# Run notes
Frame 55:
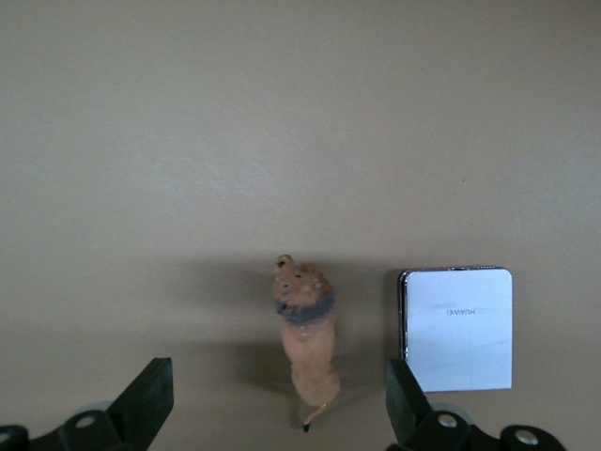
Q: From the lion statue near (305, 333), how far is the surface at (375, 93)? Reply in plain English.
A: I get 168 mm.
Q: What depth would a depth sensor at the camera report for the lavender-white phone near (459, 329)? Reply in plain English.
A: 253 mm or so.
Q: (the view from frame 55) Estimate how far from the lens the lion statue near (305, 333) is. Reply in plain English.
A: Roughly 197 mm from the viewpoint.
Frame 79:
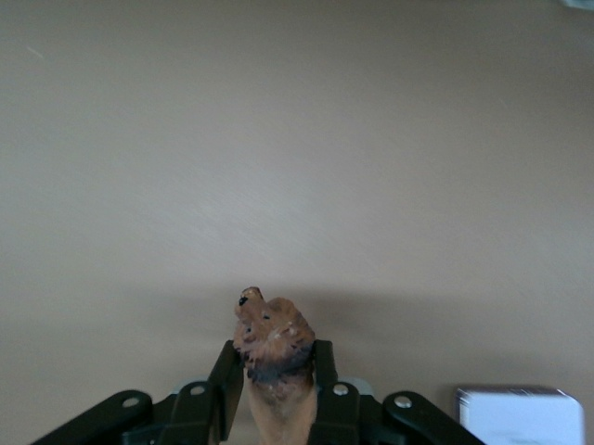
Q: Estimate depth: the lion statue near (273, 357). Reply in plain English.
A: About 137 mm from the camera.
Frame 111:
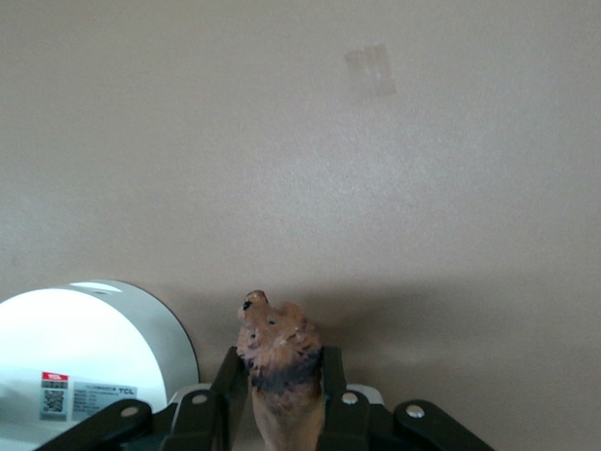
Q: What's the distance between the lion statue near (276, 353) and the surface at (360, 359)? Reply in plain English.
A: Roughly 76 mm.
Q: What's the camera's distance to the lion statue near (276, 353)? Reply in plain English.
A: Somewhere near 141 mm.
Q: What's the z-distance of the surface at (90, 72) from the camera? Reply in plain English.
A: The camera is 224 mm from the surface at (90, 72).
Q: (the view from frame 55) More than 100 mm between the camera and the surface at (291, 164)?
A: Yes
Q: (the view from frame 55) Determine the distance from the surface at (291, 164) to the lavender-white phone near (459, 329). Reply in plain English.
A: Looks like 164 mm.
